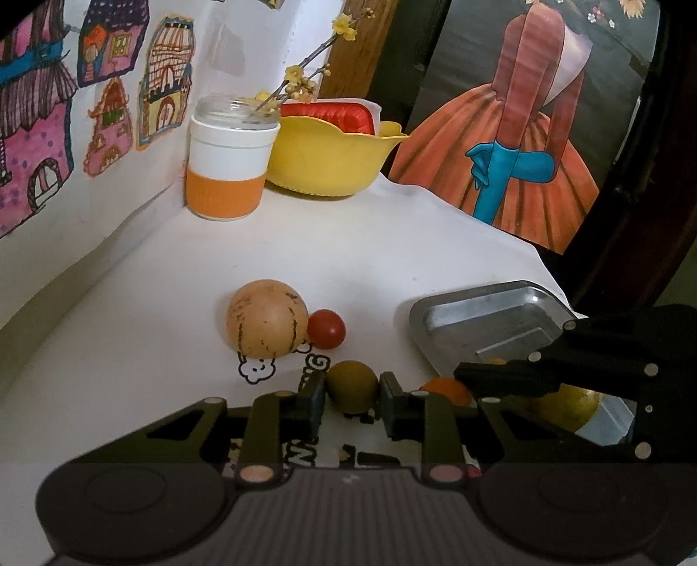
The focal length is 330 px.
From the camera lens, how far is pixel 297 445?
5.74 inches

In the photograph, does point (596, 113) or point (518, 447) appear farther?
point (596, 113)

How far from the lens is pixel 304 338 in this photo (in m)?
0.199

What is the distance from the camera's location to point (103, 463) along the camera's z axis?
1.94 inches

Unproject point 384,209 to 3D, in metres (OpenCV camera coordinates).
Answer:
(0.044, -0.120, 0.408)

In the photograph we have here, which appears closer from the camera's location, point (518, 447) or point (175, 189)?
point (518, 447)

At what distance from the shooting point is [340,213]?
36.2cm

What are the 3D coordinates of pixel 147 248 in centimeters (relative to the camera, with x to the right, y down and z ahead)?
(-16.3, -4.3, 21.9)

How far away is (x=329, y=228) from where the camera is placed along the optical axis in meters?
0.327

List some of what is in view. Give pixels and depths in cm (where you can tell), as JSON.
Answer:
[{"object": "yellow bowl", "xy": [327, 161], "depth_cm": 31.7}, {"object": "yellow fruit", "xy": [562, 405], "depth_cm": 16.5}, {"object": "orange fruit", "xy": [444, 386]}, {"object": "large tan round fruit", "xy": [266, 320], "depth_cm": 16.2}, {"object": "orange-and-white jar", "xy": [227, 170], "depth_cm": 24.7}, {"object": "small olive-yellow fruit", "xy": [352, 379], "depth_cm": 15.3}]

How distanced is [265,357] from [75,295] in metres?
0.139

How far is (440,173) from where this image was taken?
0.722 m

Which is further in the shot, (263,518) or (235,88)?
(235,88)

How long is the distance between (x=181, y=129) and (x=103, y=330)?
18.0 cm

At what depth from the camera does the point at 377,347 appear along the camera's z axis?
21.6 centimetres

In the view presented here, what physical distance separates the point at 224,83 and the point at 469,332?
1.129 ft

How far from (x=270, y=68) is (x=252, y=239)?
30.0cm

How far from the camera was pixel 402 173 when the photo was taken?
0.731 meters
